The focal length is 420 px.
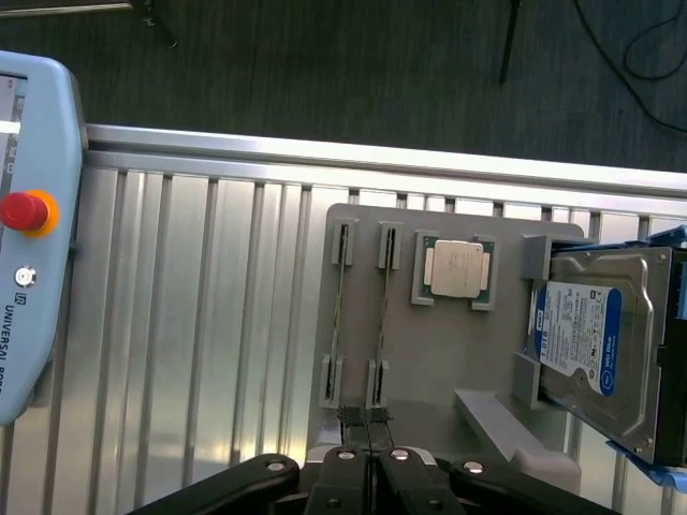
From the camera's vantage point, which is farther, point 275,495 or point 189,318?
point 189,318

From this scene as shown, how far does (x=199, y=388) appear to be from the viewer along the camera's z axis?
0.35 meters

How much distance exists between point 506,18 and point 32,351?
53.91 inches

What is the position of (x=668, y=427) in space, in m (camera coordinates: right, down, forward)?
(0.148, 0.075, 0.190)

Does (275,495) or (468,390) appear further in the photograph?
(468,390)

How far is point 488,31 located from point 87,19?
117.3cm

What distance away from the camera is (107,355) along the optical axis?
35.8cm

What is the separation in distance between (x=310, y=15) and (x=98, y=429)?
121.7cm

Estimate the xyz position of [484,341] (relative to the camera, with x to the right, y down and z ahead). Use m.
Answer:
(0.114, 0.064, 0.339)

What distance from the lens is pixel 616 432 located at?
0.704ft

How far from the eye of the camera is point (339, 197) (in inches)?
13.89

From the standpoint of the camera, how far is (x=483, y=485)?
9.8 cm

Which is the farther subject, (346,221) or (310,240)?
(310,240)

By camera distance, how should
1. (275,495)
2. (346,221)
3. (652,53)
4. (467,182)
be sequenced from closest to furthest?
(275,495) → (346,221) → (467,182) → (652,53)

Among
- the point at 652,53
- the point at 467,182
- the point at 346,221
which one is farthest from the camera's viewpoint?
the point at 652,53

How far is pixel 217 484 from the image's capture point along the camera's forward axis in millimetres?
93

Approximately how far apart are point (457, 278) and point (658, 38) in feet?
4.49

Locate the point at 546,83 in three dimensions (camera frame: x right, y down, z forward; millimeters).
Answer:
(584, -513, 1197)

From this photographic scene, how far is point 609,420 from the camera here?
222 millimetres

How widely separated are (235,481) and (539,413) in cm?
31.2

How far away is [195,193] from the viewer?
35.7 centimetres

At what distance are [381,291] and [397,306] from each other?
0.02 m

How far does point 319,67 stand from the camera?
47.44 inches
